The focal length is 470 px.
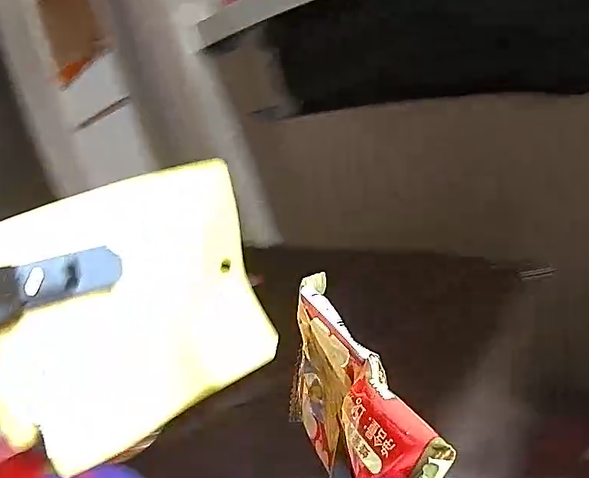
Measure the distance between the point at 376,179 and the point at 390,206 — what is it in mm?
53

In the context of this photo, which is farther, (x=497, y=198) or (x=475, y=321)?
(x=497, y=198)

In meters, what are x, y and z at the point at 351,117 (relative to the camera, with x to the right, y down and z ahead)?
(0.088, -0.202, 0.757)

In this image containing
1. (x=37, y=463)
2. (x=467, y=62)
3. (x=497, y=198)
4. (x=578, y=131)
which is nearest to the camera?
(x=37, y=463)

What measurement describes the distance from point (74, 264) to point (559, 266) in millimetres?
647

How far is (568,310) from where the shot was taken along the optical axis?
631 mm

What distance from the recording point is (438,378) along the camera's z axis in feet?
0.934

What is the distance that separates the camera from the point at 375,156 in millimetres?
762

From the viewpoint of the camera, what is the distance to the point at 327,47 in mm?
698

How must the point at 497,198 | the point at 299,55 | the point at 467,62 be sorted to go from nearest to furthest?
the point at 467,62 → the point at 497,198 → the point at 299,55

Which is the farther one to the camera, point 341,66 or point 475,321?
point 341,66

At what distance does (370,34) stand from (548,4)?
259 millimetres

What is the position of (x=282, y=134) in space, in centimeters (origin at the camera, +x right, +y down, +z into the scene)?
(-2.7, -19.9, 88.8)

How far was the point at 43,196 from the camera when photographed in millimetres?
2017

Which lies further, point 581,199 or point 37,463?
point 581,199

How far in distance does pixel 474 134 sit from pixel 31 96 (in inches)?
79.68

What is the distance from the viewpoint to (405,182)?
2.447ft

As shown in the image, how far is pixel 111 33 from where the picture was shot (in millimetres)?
878

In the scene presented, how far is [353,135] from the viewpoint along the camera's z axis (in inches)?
30.48

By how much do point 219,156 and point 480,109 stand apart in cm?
52.8

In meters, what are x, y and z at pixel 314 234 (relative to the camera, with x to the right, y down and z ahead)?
(0.041, -0.009, 0.977)

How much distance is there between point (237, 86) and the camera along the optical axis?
0.903m

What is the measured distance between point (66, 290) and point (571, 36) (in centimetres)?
55.0
